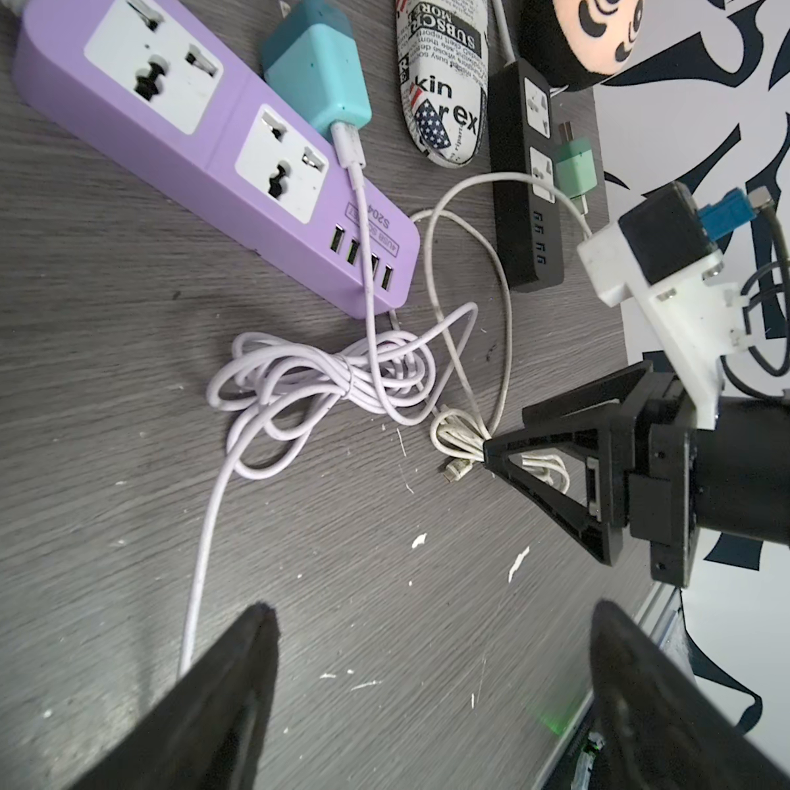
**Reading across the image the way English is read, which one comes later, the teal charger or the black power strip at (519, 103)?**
the black power strip

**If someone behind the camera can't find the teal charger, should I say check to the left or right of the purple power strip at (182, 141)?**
right

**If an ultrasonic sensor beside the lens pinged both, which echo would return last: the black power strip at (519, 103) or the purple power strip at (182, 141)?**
the black power strip

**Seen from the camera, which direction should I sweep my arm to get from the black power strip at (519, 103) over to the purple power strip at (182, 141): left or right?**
left

